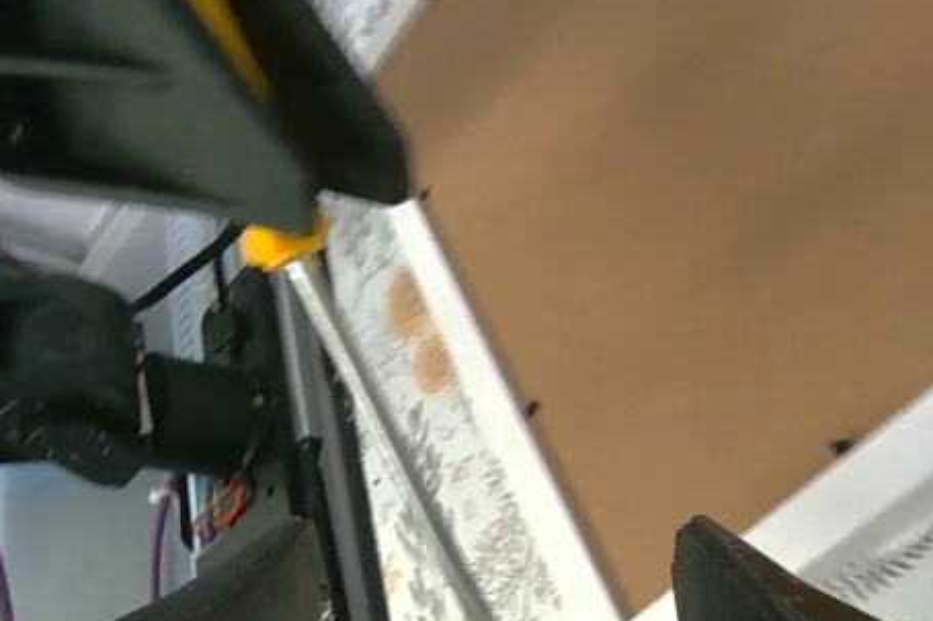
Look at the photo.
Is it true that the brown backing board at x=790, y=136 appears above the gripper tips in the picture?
yes
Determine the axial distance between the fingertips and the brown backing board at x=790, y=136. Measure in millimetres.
160
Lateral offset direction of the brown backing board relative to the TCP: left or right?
right
